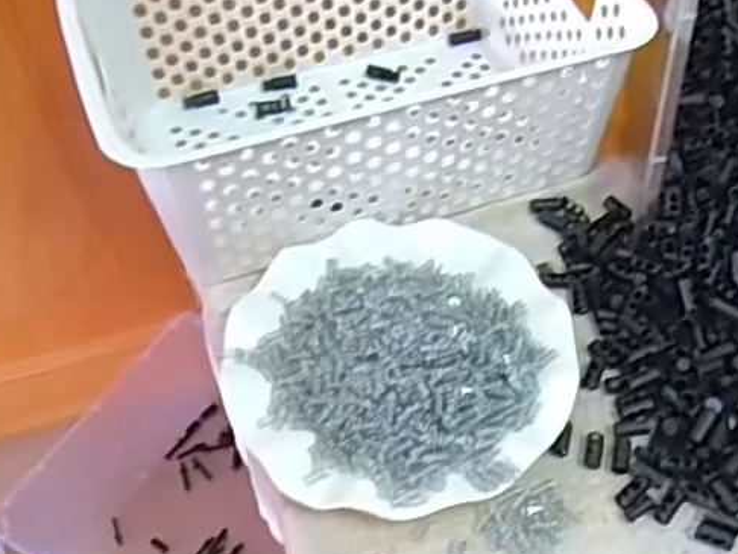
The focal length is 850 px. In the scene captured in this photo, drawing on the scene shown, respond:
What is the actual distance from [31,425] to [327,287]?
0.642 metres

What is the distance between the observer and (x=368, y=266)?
500mm

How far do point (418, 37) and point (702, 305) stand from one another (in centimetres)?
30.9

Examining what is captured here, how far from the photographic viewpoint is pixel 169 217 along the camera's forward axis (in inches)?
18.09

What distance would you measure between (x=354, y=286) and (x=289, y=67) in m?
0.219

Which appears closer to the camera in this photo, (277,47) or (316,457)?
(316,457)

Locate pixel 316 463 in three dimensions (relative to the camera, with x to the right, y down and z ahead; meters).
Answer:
(-0.025, 0.093, 0.419)

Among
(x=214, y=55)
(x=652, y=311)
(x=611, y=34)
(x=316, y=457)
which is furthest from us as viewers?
(x=214, y=55)

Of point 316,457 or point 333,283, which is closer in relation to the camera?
point 316,457

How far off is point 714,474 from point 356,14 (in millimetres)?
397

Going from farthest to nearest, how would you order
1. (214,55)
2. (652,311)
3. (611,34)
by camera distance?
(214,55), (611,34), (652,311)

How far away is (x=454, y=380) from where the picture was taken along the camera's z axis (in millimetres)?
421

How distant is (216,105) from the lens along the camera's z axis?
2.035 feet

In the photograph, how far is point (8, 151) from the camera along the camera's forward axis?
74.8 centimetres

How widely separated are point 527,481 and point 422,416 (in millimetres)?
65

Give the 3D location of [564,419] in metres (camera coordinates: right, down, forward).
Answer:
(0.100, 0.073, 0.425)

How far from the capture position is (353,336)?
43.6cm

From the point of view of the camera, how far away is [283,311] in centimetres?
48.0

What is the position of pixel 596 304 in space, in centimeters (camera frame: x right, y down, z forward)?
(13.2, 1.6, 48.3)

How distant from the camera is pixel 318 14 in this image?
61.3 cm

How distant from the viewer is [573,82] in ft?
1.583

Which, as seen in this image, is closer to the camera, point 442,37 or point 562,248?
point 562,248

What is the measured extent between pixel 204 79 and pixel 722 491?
1.412 feet
